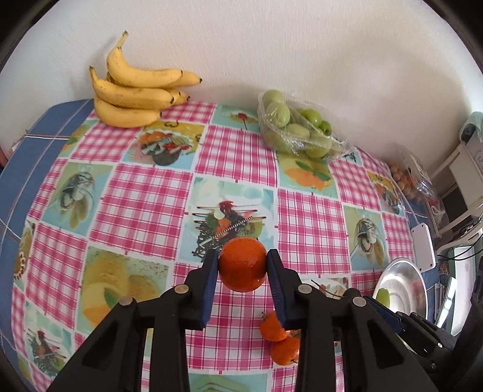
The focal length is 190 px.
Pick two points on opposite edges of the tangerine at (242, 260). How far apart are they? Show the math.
True size ~ 4.0 cm
Edge pixels: (242, 236), (242, 292)
Apparent size = 292 - 236 = 56 px
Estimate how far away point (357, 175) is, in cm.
35.5
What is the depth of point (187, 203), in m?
0.236
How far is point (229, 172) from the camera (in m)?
0.271
